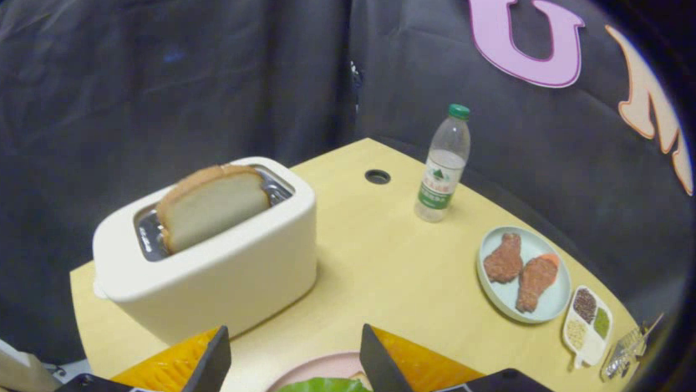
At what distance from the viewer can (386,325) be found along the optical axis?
314mm

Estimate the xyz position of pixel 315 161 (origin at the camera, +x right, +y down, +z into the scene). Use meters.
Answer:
(-0.075, -0.094, 0.645)

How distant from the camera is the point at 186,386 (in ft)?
0.196

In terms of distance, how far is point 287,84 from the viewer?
2.318ft

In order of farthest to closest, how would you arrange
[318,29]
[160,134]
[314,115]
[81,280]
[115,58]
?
[314,115]
[318,29]
[160,134]
[115,58]
[81,280]

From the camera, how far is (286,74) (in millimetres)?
688

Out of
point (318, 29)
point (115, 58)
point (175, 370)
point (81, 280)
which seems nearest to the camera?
point (175, 370)

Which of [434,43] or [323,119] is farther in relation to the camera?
[323,119]

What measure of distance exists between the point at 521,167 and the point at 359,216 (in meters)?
0.428

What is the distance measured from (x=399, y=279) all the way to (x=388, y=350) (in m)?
0.289

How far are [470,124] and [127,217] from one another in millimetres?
704

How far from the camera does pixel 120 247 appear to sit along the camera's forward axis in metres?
0.170

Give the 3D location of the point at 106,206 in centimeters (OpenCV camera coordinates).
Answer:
(-62.0, 0.7, 50.9)

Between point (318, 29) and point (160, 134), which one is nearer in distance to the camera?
point (160, 134)

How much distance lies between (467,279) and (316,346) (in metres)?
0.254

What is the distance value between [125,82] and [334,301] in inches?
26.59

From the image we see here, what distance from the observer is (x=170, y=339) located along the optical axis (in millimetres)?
196

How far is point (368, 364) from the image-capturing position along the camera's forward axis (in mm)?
114

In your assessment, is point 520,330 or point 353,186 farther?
point 353,186

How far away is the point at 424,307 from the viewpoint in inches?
13.43

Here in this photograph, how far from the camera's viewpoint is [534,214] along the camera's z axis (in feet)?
1.904

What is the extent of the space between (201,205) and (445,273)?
0.358 m

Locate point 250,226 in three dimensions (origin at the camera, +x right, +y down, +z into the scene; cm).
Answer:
(-7.9, 2.7, 21.1)
